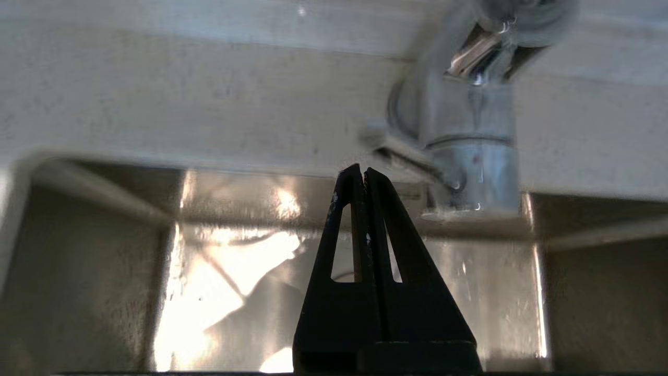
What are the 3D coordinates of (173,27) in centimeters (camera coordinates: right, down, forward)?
(-11.6, -11.8, 24.1)

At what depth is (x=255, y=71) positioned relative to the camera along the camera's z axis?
245 mm

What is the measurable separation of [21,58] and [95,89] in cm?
5.3

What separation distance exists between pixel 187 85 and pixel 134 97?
0.04 meters

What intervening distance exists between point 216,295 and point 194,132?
23.9 centimetres

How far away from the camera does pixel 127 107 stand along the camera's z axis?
0.769 ft

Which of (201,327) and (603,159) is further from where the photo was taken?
(201,327)

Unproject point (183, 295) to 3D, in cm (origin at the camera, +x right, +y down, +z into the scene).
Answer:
(-17.9, 12.2, 39.8)

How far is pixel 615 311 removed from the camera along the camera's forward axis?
0.32m

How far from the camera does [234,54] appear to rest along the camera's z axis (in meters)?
0.25

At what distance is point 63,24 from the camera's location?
23.2 cm

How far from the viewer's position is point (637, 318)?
0.30 meters

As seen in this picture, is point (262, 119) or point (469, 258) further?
point (469, 258)

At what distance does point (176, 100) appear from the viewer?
23.6 cm

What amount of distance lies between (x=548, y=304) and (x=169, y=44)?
0.47 meters

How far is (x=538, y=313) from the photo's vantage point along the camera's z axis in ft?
1.33

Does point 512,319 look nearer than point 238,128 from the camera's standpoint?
No

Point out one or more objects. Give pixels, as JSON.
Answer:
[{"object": "faucet", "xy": [469, 156]}]
